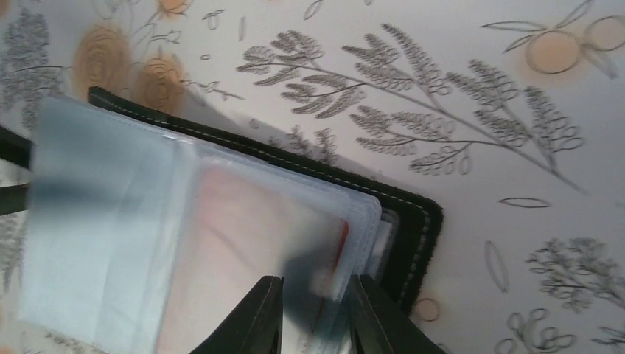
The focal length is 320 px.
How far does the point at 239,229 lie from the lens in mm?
104

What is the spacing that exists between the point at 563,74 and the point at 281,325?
10.1cm

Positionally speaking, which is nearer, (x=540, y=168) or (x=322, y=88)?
(x=540, y=168)

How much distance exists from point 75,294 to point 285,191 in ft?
0.309

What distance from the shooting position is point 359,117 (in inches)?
3.92

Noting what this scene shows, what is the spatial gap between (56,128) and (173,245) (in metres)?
0.060

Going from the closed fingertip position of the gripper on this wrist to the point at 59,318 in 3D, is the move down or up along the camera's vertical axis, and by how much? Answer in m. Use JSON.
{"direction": "down", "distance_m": 0.020}

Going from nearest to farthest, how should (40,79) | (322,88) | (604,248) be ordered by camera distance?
(604,248)
(322,88)
(40,79)

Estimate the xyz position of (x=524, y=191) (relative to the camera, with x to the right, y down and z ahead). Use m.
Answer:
(0.055, 0.003, 0.082)

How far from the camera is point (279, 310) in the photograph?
0.087 m

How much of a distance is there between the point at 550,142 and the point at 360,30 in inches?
2.45

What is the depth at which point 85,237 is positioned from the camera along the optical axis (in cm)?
11.6

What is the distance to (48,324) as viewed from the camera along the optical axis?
0.124 meters

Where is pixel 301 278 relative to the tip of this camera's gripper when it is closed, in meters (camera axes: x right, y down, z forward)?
(-0.006, -0.003, 0.004)

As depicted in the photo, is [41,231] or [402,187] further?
[41,231]

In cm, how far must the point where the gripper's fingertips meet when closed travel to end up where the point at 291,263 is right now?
1.3

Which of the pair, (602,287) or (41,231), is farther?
(41,231)

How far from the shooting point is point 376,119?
98 millimetres

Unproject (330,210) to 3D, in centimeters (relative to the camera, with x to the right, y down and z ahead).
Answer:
(0.5, 0.9, 9.6)

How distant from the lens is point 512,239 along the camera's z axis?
84mm

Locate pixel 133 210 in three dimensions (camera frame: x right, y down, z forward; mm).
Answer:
(-64, 11, 111)

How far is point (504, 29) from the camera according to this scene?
0.083 m

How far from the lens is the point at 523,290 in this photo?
0.083 m

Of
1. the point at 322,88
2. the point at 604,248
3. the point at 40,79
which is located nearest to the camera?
the point at 604,248

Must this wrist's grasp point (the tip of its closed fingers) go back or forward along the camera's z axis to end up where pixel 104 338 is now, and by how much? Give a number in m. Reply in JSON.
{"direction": "forward", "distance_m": 0.024}

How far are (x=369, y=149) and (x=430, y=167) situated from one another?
19mm

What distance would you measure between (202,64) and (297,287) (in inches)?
3.61
